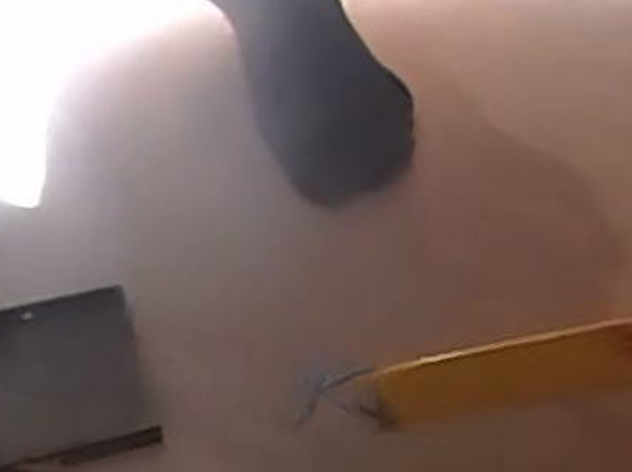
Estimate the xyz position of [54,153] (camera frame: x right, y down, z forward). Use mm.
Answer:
(-138, -43, 587)

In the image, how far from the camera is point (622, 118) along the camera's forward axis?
65.8cm

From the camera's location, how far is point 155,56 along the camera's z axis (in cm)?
64.4

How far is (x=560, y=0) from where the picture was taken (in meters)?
0.69

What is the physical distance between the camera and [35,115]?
60.7 cm

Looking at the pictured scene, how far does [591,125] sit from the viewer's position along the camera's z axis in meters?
0.66

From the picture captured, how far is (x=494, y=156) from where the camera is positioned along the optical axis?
0.58m

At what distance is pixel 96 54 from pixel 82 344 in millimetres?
225

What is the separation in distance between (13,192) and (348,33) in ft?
0.65

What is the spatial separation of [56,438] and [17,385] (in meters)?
0.03

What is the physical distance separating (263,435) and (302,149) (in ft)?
0.59

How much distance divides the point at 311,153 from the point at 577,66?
0.697 ft

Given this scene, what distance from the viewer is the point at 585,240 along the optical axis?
543 mm

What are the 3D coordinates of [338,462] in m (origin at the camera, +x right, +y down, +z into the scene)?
(0.009, 0.091, 0.421)

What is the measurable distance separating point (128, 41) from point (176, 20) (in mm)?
32

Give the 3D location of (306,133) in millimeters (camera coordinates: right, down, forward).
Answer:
(-5, -53, 569)

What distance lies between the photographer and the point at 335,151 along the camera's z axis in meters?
0.57

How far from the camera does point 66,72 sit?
0.63 metres
